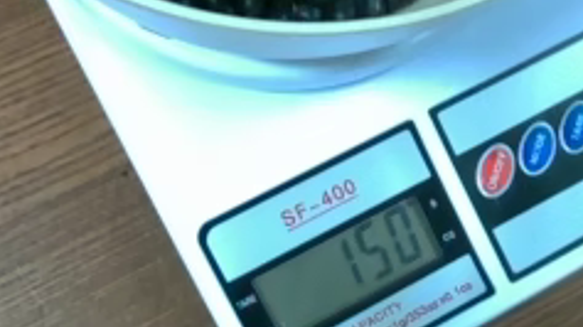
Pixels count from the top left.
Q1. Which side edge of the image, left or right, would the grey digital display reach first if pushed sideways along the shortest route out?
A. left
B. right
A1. B

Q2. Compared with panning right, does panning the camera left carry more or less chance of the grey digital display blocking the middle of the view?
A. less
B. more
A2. A

